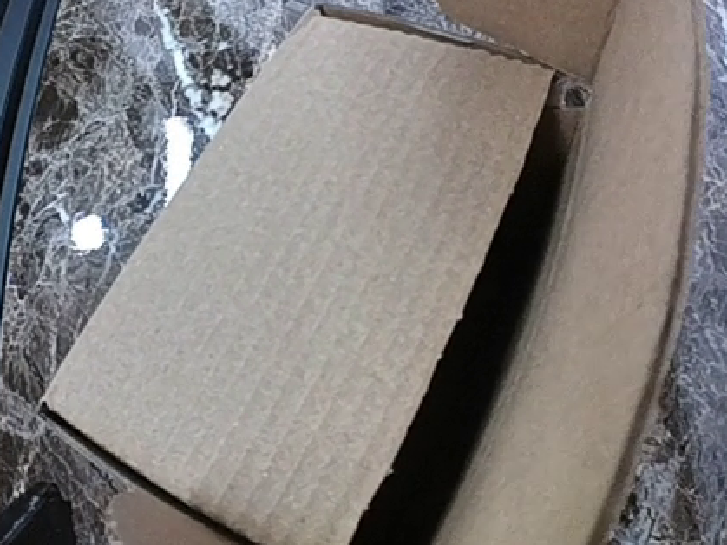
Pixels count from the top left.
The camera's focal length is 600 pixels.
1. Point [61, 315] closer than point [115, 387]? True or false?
false
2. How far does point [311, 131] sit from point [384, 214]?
24 millimeters
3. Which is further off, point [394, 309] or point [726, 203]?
point [726, 203]
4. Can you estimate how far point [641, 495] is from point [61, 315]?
223 millimeters
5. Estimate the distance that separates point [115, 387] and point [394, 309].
46 millimeters
